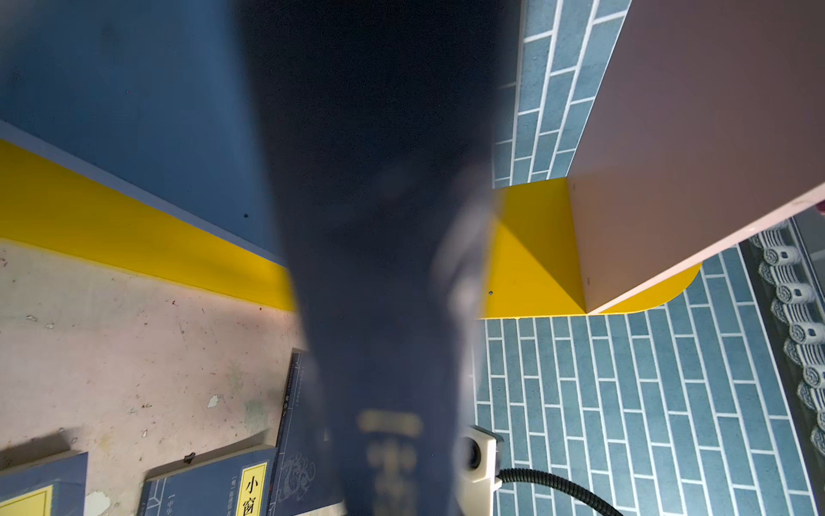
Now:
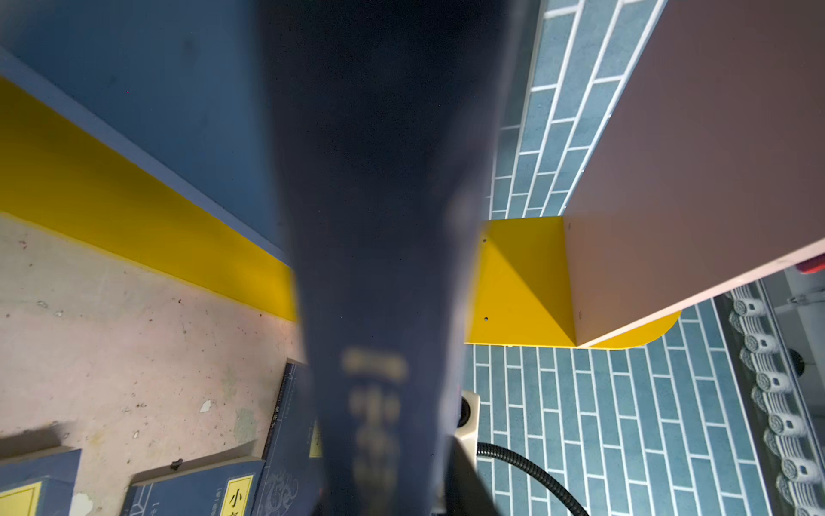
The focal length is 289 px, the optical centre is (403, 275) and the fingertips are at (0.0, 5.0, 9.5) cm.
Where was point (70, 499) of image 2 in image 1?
[83, 499]
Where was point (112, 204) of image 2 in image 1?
[89, 215]
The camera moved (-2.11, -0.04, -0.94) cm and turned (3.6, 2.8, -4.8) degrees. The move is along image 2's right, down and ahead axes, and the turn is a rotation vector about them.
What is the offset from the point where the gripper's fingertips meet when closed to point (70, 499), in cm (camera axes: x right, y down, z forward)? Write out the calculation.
Same point in image 1: (83, 499)
Lens distortion: small
Without the rotation = (83, 499) rotated by (-3.6, -2.8, 4.8) degrees = (10, 513)
Parallax in x = 10 - 70 = -60 px
Pixels from centre = 10 - 403 = -393 px
Depth = (focal length * move right - pixels from centre * move ahead) / parallax = (289 * (-2.11) - (-393) * (-0.94)) / (-60) = (-609.79 - 369.42) / (-60) = -979.21 / (-60) = 16.3 cm
Right of the camera: about -19.0 cm
Down from the camera: about 11.8 cm
From the fingertips = (right, down, depth) - fingertips = (-19.0, 11.8, 16.3) - (0.0, 5.0, 9.5) = (-19.0, 6.8, 6.8) cm
Between the fingers? no
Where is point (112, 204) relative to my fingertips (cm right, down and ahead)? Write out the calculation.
Same point in image 1: (89, 215)
Lens distortion: small
Without the rotation = (89, 215) rotated by (-3.6, -2.8, 4.8) degrees = (67, 203)
Parallax in x = 67 - 112 = -45 px
Pixels from centre = 67 - 403 = -336 px
Depth = (focal length * move right - pixels from centre * move ahead) / parallax = (289 * (-2.11) - (-336) * (-0.94)) / (-45) = (-609.79 - 315.84) / (-45) = -925.63 / (-45) = 20.6 cm
Right of the camera: about -20.7 cm
Down from the camera: about -4.8 cm
From the fingertips = (right, down, depth) - fingertips = (-20.7, -4.8, 20.6) - (0.0, 5.0, 9.5) = (-20.7, -9.8, 11.1) cm
Between the fingers? no
